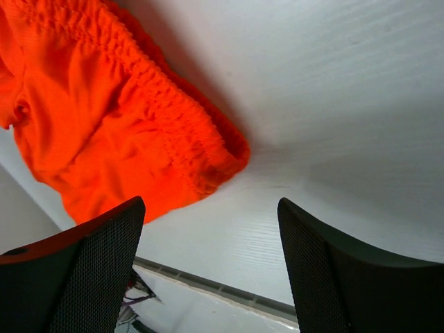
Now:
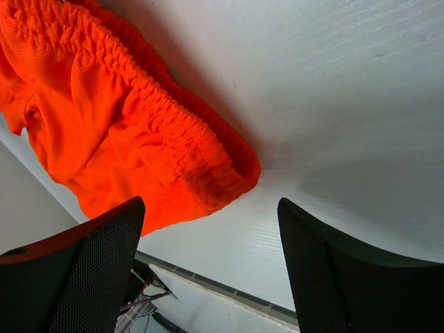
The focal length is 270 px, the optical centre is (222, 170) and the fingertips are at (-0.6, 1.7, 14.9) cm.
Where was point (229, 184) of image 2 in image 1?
[221, 163]
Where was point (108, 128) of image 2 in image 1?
[103, 118]
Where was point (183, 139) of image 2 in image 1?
[179, 122]
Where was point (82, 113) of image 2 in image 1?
[78, 103]
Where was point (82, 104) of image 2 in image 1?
[79, 94]
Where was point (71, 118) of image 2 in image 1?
[64, 110]
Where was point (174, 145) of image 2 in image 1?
[169, 130]
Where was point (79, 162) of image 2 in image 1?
[67, 156]
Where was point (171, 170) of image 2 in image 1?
[165, 154]
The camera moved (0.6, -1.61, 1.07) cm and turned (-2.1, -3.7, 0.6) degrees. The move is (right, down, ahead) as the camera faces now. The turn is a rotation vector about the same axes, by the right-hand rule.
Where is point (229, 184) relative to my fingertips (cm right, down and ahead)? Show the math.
Same point in image 1: (221, 163)
Lens distortion: small
With the camera's turn undone = (221, 163) rotated by (2.1, 3.7, -0.6) degrees = (238, 153)
Disparity in y = 153 - 184 = -31 px
Pixels from centre = 153 - 170 = -17 px
Depth = (focal length · move down - pixels from centre · move ahead) / disparity = (270 · (-1.61) - (-17) · 1.07) / (-31) = (-434.7 - (-18.19)) / (-31) = -416.51 / (-31) = 13.4 cm
Right of the camera = (x - centre x) · depth / focal length = (229 - 222) · 13.4 / 270 = 0.3 cm
Down from the camera = (y - centre y) · depth / focal length = (184 - 170) · 13.4 / 270 = 0.7 cm
Offset = (right, down, depth) - fingertips = (0.3, 0.7, 13.4) - (-0.6, 1.7, 14.9) = (0.9, -1.0, -1.5) cm
Between the fingers? maybe
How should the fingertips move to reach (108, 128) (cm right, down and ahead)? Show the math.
Same point in image 1: (103, 118)
Lens distortion: small
With the camera's turn undone = (103, 118) rotated by (2.1, 3.7, -0.6) degrees = (122, 110)
Disparity in y = 110 - 128 = -18 px
Pixels from centre = 110 - 170 = -60 px
Depth = (focal length · move down - pixels from centre · move ahead) / disparity = (270 · (-1.61) - (-60) · 1.07) / (-18) = (-434.7 - (-64.2)) / (-18) = -370.5 / (-18) = 20.6 cm
Right of the camera = (x - centre x) · depth / focal length = (108 - 222) · 20.6 / 270 = -8.7 cm
Down from the camera = (y - centre y) · depth / focal length = (128 - 170) · 20.6 / 270 = -3.2 cm
Offset = (right, down, depth) - fingertips = (-8.7, -3.2, 20.6) - (-0.6, 1.7, 14.9) = (-8.1, -4.9, 5.7) cm
Between the fingers? no
